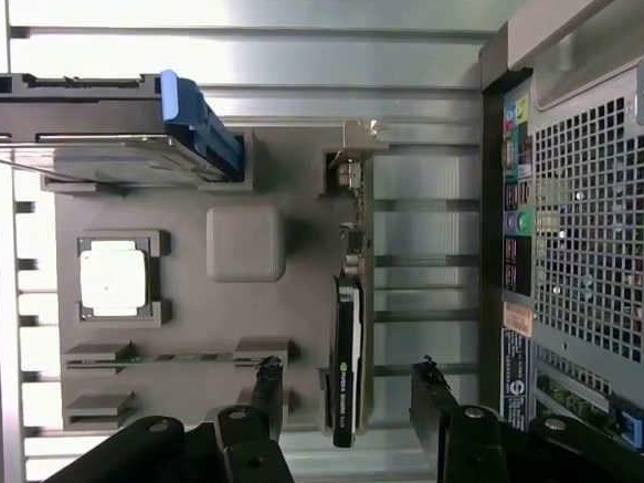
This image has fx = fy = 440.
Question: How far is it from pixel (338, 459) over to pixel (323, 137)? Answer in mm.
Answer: 231

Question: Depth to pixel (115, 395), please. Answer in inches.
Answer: 11.8

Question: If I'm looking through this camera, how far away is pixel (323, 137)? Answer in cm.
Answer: 30.1

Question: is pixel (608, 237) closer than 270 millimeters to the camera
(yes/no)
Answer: yes

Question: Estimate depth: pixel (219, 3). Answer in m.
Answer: 0.303

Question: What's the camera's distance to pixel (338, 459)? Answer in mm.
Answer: 314

